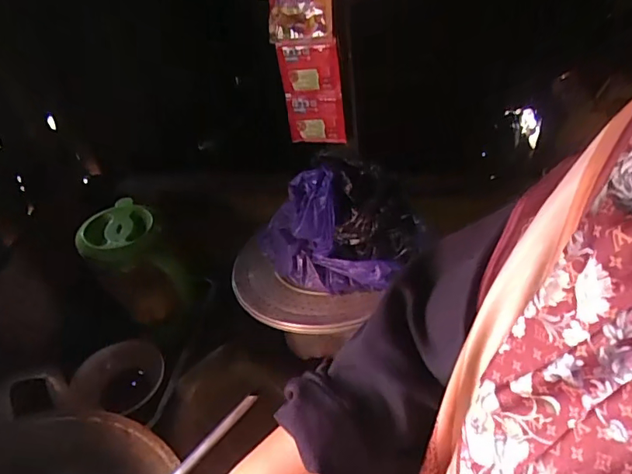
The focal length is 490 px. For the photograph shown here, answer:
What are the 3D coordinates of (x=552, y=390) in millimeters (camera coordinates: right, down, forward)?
(118, 77, 250)

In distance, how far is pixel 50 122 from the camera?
0.922 metres

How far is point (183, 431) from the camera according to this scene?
0.742 m

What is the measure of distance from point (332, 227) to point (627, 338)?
0.440 meters

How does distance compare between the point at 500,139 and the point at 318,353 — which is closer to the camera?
the point at 318,353

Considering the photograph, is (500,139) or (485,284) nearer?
(485,284)

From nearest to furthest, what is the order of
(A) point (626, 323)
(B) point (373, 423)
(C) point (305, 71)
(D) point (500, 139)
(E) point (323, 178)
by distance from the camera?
(A) point (626, 323)
(B) point (373, 423)
(E) point (323, 178)
(C) point (305, 71)
(D) point (500, 139)

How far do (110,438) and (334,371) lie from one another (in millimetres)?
342

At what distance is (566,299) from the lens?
254 millimetres

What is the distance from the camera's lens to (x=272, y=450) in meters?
0.372

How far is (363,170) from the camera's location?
0.620m

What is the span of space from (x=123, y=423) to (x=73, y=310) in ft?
1.622

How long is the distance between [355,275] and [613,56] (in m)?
1.493

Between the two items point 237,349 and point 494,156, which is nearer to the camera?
point 237,349

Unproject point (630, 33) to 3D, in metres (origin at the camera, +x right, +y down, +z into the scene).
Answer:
(1.045, -0.677, 1.664)

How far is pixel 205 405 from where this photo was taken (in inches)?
29.98

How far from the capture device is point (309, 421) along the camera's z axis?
34.6cm

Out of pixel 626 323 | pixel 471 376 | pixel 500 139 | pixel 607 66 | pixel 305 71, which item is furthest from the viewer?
pixel 500 139

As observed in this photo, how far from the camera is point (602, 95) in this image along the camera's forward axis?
5.637 feet

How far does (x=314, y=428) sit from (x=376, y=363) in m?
0.065

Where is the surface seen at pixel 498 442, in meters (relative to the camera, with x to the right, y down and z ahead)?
(0.105, 0.118, 0.286)

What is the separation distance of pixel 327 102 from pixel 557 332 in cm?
58.0

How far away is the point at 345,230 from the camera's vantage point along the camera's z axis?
1.955 ft
